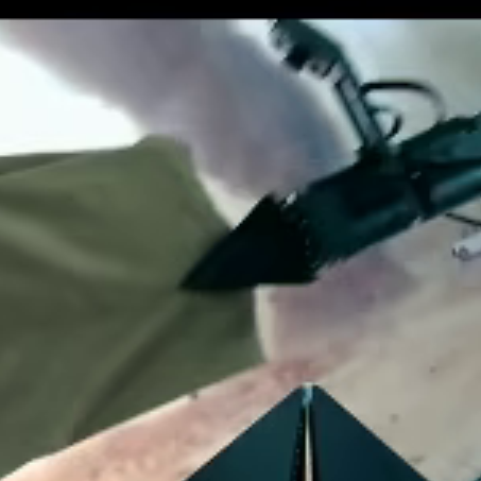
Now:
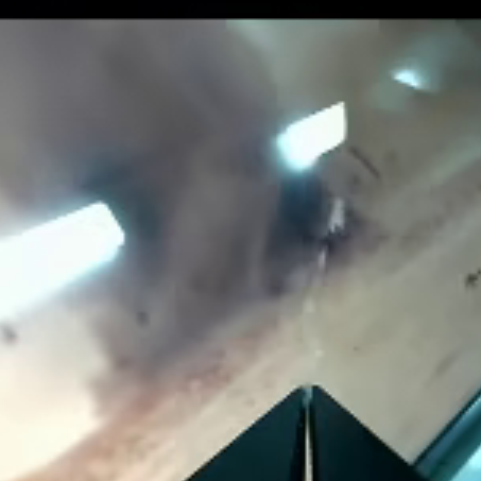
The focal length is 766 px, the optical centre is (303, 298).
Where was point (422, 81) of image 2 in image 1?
out of view
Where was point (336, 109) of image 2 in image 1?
hidden
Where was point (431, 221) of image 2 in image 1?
out of view
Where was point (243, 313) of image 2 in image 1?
[333, 322]
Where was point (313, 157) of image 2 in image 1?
hidden
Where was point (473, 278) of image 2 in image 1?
out of view
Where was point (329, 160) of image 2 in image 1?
hidden
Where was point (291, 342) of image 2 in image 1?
[372, 356]
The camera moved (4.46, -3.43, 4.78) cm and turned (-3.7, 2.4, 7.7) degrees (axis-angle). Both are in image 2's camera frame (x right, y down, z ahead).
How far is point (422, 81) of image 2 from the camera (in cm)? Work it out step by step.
Match in image 1: out of view, so can't triangulate
Depth ≈ 81.3 cm
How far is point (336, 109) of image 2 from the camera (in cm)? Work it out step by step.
Match in image 1: hidden, so can't triangulate
Depth ≈ 71.9 cm
